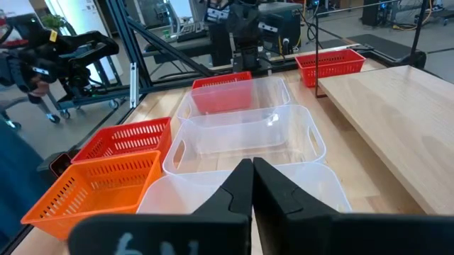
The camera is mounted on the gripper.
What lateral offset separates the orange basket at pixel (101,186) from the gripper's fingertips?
Seen from the wrist camera, the orange basket at pixel (101,186) is offset from the fingertips by 231 mm to the left.
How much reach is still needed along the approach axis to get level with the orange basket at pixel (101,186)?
The along-axis distance from the fingertips to the orange basket at pixel (101,186) works out to 234 mm.
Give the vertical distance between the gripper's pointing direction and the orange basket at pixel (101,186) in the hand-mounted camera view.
Measured in the wrist cam image, the orange basket at pixel (101,186)'s vertical distance from the end effector's aim line is 175 mm down.
